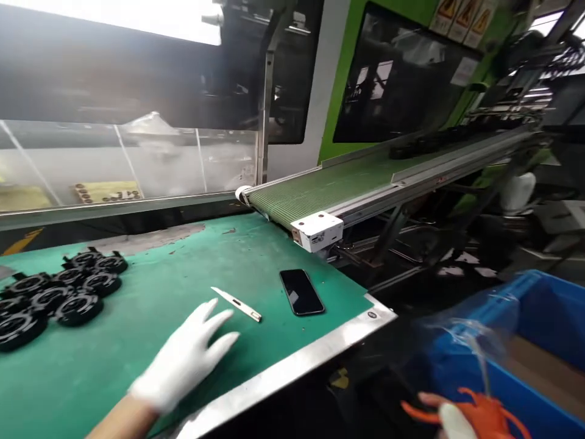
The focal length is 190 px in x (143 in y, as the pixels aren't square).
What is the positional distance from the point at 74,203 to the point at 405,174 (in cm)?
102.4

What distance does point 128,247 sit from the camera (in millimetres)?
597

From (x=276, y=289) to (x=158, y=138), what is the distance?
0.676 meters

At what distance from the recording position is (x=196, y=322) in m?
0.331

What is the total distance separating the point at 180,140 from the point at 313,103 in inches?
22.17

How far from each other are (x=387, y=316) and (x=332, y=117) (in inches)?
39.39

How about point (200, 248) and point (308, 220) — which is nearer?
point (308, 220)

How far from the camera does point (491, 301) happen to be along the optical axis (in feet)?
1.867

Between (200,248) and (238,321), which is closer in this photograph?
(238,321)

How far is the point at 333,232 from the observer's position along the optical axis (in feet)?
1.543

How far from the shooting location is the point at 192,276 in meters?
0.513

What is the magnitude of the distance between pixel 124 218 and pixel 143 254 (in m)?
0.469

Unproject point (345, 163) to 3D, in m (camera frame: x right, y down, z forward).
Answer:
(0.199, -0.286, 0.787)

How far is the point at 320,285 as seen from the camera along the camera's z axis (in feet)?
1.791

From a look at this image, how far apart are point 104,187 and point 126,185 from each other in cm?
6.0

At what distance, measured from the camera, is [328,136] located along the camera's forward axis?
0.959 meters

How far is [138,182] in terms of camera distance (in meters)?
0.580

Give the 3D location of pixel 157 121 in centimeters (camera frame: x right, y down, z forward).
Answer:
(-39.5, -37.7, 51.4)

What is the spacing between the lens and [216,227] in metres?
0.782

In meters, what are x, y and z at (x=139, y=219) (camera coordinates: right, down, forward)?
(-0.784, 0.003, 0.892)
